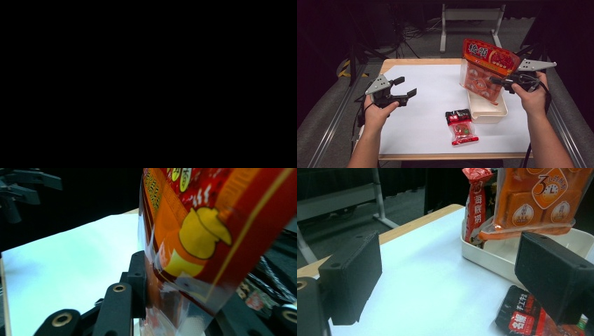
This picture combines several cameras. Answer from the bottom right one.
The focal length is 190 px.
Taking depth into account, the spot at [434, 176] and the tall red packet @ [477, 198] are 1.247m apart.
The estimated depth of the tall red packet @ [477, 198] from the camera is 0.371m.
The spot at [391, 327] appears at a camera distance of 0.296m.
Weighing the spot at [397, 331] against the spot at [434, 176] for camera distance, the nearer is the spot at [397, 331].
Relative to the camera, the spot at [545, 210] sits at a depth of 0.303m.
